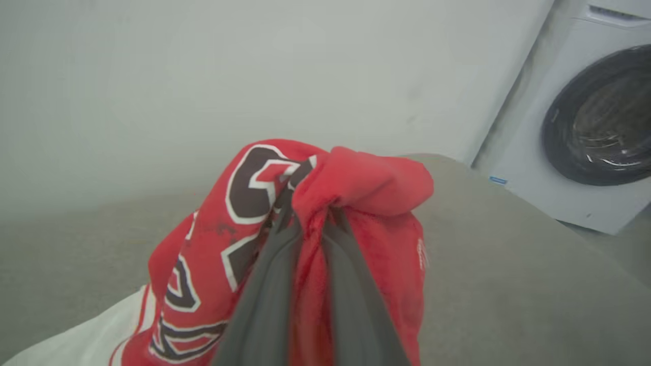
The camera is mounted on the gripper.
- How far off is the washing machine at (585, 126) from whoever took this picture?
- 73.8 centimetres.
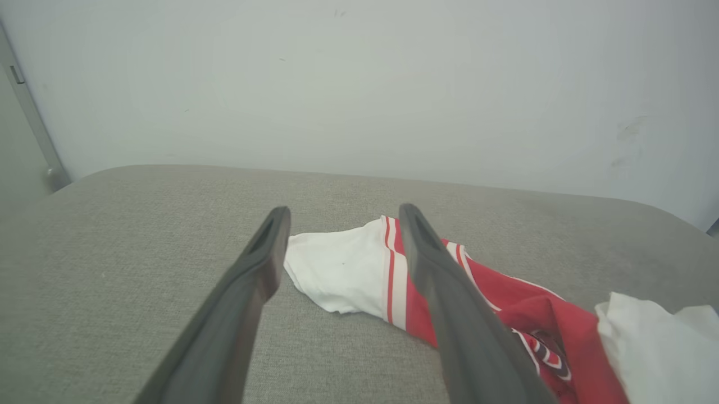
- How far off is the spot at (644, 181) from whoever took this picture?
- 71.6 centimetres.
